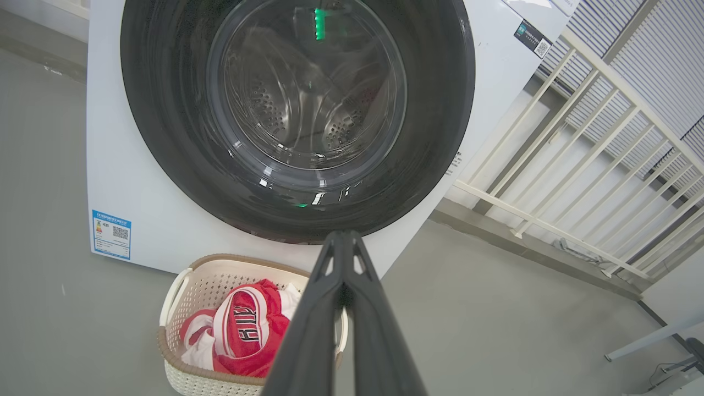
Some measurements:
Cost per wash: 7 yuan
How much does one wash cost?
One wash costs 7 yuan.
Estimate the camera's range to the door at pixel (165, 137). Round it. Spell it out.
forty centimetres
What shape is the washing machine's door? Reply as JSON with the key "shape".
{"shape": "round"}
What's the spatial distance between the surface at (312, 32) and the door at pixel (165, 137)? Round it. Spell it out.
twenty-eight centimetres
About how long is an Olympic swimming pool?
An Olympic swimming pool is 50 metres long.
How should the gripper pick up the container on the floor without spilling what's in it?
Grip it firmly by a handle or the rim and lift it slowly, keeping it level.
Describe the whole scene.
A white front-loading washing machine with a dark round door stands on a grey floor, with a light-coloured basket holding red and white fabric in front of it. A white railing runs along the right side, and the dark jaws of a gripper reach in from the bottom.
